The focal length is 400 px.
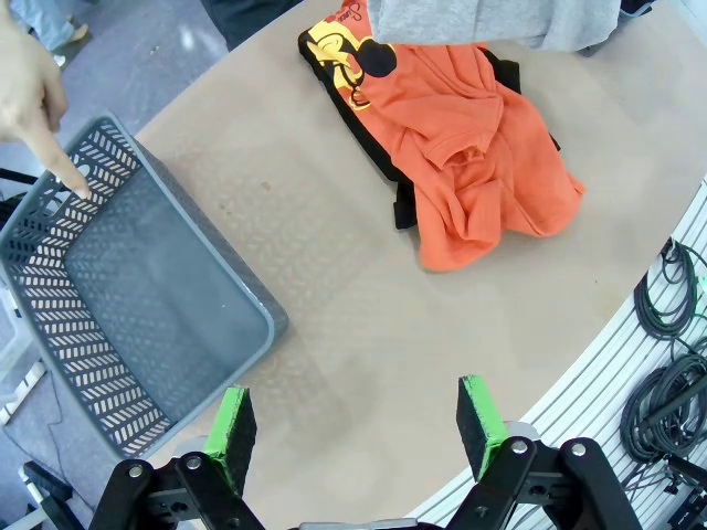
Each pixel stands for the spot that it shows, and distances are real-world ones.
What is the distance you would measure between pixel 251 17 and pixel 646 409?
1.036 metres

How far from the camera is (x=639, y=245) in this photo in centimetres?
43.8

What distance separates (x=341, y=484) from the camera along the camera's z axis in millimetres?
425

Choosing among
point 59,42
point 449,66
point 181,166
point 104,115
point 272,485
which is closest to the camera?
point 104,115

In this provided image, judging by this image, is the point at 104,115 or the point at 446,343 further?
the point at 446,343

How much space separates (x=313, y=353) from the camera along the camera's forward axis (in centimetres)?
43.8

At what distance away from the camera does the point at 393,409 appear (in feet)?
1.414

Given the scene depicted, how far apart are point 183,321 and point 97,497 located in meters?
1.551

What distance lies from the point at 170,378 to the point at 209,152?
10.99 inches

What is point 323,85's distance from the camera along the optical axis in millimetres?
463

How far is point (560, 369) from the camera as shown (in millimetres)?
430

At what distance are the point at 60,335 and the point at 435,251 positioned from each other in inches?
16.68

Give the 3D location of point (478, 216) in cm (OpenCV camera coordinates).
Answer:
(12.8, -5.0, 39.0)

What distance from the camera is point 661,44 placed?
46.3 cm

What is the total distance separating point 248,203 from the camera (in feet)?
1.485

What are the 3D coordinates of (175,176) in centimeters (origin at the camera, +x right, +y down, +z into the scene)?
(-22.3, -11.3, 45.8)

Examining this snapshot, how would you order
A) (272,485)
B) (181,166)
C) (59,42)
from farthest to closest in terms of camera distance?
(59,42), (181,166), (272,485)

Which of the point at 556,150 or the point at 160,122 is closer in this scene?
the point at 556,150

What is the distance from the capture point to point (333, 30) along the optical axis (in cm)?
38.5

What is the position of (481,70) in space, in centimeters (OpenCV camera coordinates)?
(14.0, -21.5, 38.7)

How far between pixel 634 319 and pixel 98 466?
6.132ft

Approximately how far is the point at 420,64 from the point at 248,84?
222 millimetres

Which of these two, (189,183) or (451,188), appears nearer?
(451,188)
